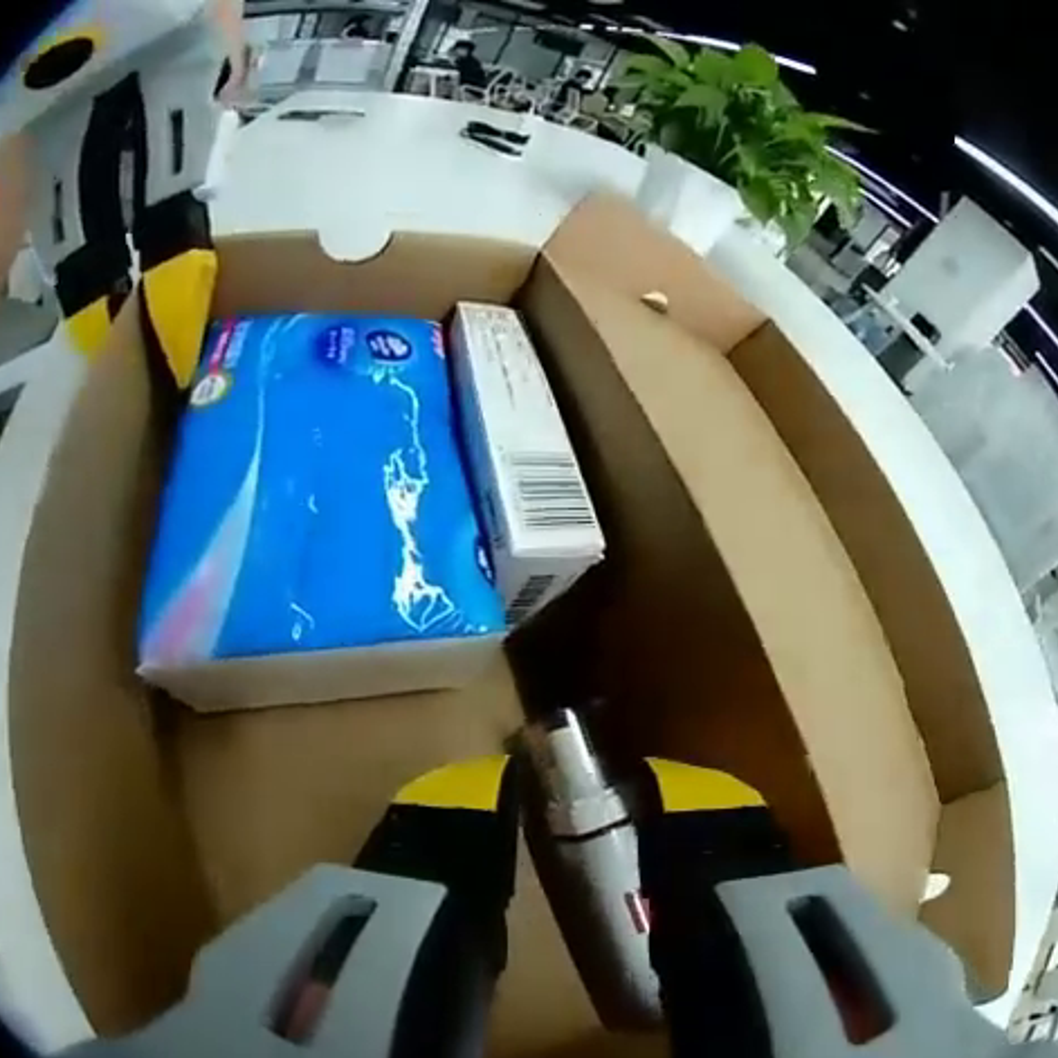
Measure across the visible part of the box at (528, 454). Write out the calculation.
True span ≈ 3.2 cm
Opposite edges: (469, 469), (572, 444)
Span in pixels = √((572 - 469)² + (469 - 444)²) = 106 px
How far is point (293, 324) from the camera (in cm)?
13.9
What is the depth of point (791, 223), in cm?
46.6
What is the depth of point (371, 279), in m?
0.149
